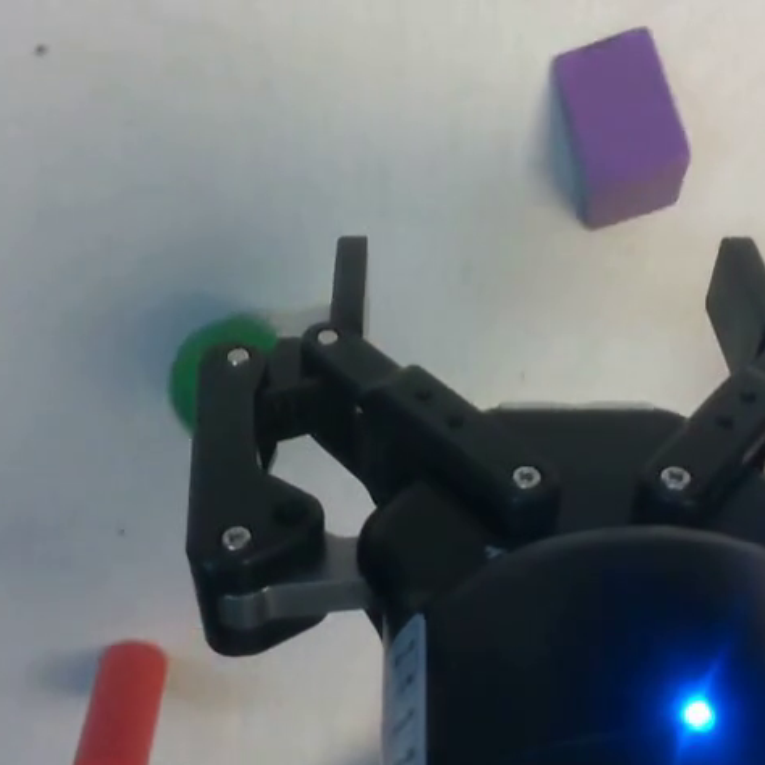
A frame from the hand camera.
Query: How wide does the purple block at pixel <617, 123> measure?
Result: ~3cm
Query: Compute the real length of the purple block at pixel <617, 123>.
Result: ~5cm
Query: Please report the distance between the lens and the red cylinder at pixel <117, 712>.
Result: ~40cm
